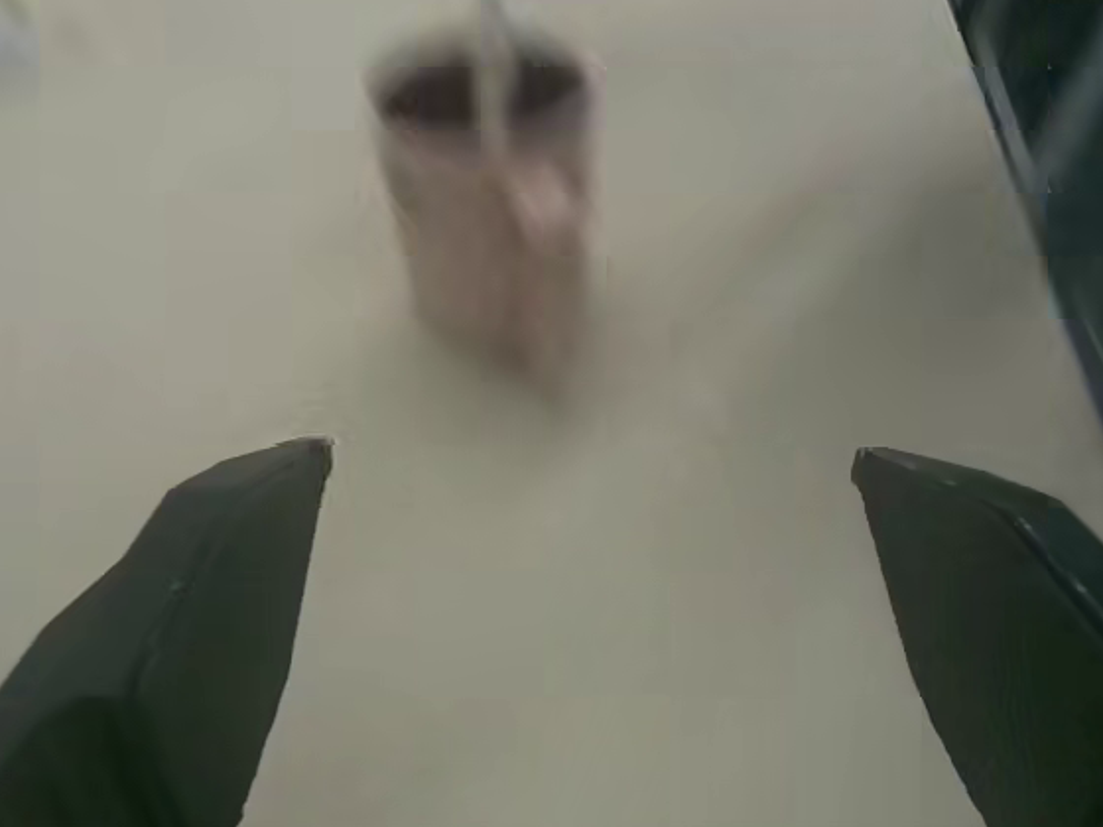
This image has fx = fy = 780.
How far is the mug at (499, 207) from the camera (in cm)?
28.3
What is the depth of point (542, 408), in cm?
29.1
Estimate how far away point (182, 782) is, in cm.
6.2
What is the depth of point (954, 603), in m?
0.080
